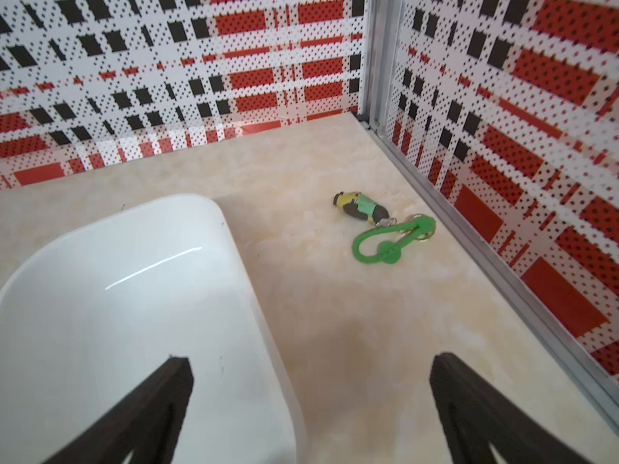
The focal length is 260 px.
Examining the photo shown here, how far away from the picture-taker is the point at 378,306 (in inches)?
9.35

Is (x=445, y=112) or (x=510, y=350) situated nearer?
(x=510, y=350)

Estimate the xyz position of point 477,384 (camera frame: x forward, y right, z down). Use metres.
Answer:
(0.080, 0.051, 0.043)

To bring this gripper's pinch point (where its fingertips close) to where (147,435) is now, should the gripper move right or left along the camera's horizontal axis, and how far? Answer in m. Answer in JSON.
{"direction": "left", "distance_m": 0.046}

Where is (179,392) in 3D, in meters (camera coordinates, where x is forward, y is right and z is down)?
(0.091, -0.046, 0.052)

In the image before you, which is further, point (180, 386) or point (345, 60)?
point (345, 60)

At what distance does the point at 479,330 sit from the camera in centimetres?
22.1

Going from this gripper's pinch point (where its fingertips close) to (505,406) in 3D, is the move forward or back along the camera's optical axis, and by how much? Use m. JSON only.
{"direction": "back", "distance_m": 0.024}

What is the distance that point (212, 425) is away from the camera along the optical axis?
0.606ft

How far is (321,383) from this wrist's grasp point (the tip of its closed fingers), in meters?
0.120

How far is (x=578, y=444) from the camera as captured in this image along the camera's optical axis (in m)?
0.173

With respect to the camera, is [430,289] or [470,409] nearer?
[470,409]

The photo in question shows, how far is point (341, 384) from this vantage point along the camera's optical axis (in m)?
0.199

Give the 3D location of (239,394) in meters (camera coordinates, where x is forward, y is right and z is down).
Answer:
(0.197, -0.053, 0.115)

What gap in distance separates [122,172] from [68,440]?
0.332 metres

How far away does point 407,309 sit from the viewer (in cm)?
23.5

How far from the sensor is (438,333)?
221mm

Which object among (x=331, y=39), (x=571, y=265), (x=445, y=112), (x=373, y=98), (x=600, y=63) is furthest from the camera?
(x=373, y=98)

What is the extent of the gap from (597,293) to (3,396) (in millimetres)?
466

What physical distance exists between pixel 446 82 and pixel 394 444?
36.7 centimetres

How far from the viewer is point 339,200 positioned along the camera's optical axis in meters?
0.305

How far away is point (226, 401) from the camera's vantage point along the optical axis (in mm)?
194

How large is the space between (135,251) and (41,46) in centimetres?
29.9

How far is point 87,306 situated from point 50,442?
4.07 inches

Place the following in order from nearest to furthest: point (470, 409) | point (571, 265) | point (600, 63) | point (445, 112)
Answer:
point (470, 409) < point (600, 63) < point (571, 265) < point (445, 112)

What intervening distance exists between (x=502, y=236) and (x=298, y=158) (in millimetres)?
280

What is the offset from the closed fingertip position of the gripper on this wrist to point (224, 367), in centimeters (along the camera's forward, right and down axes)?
(11.3, -6.7, 5.2)
